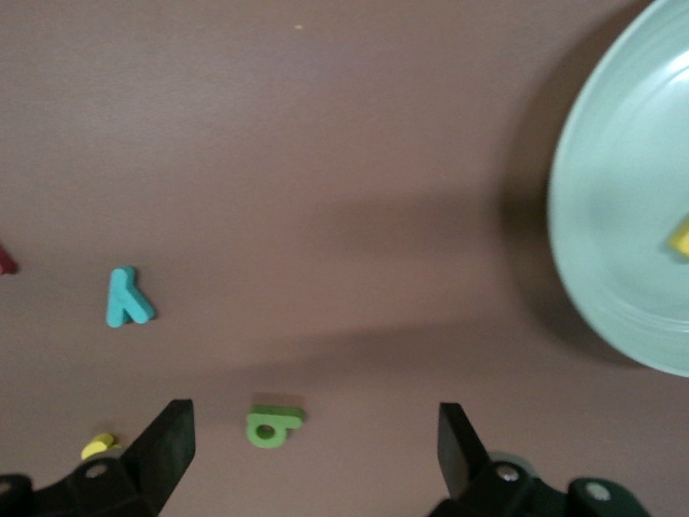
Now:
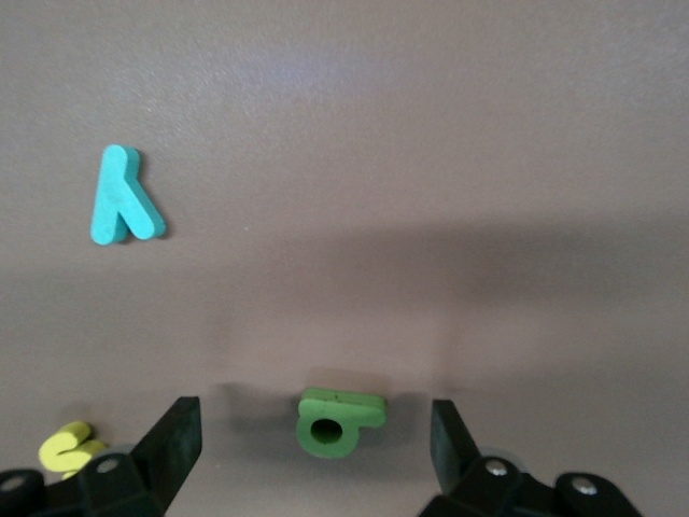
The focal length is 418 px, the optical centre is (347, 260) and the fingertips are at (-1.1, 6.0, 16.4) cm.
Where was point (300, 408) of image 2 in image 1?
[248, 419]
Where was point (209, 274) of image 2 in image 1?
[185, 339]
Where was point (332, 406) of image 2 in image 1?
[268, 416]
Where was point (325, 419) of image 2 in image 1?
[264, 425]
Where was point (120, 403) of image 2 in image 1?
[132, 421]
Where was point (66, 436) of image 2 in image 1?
[98, 443]
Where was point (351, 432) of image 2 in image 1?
[281, 432]
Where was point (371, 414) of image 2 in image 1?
[293, 420]
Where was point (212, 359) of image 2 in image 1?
[192, 390]
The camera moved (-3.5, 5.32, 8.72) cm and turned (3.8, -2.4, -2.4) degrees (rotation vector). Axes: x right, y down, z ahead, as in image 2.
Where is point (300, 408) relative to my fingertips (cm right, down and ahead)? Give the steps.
In image 1: (248, 419)
Lens distortion: small
With the camera's turn undone = (248, 419) rotated by (-3.8, 2.4, 2.4) degrees = (257, 446)
Parallax in x = 257 - 300 = -43 px
Pixels from centre = 257 - 347 = -90 px
Depth = (focal length * move right - pixels from centre * move ahead) / parallax = (418 * (-3.5) - (-90) * 8.72) / (-43) = (-1463 - (-784.8)) / (-43) = -678.2 / (-43) = 15.8 cm
Right of the camera = (x - centre x) * depth / focal length = (300 - 347) * 15.8 / 418 = -1.8 cm
Down from the camera = (y - centre y) * depth / focal length = (408 - 260) * 15.8 / 418 = 5.6 cm
From the fingertips = (right, down, depth) - fingertips = (-1.8, 5.6, 15.8) - (-1.1, 6.0, 16.4) = (-0.7, -0.4, -0.6) cm
If I closed now, would that point be between the fingertips? yes
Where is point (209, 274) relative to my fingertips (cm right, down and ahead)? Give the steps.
In image 1: (185, 339)
Lens distortion: small
With the camera's turn undone = (185, 339) rotated by (-3.8, 2.4, 2.4) degrees = (199, 360)
Parallax in y = 360 - 274 = 86 px
Pixels from centre = 360 - 260 = 100 px
Depth = (focal length * move down - pixels from centre * move ahead) / parallax = (418 * 5.32 - 100 * 8.72) / 86 = (2223.76 - 872) / 86 = 1351.76 / 86 = 15.7 cm
Right of the camera = (x - centre x) * depth / focal length = (209 - 347) * 15.7 / 418 = -5.2 cm
Down from the camera = (y - centre y) * depth / focal length = (274 - 260) * 15.7 / 418 = 0.5 cm
From the fingertips = (right, down, depth) - fingertips = (-5.2, 0.5, 15.7) - (-1.1, 6.0, 16.4) = (-4.1, -5.5, -0.7) cm
If I closed now, would that point be between the fingertips? no
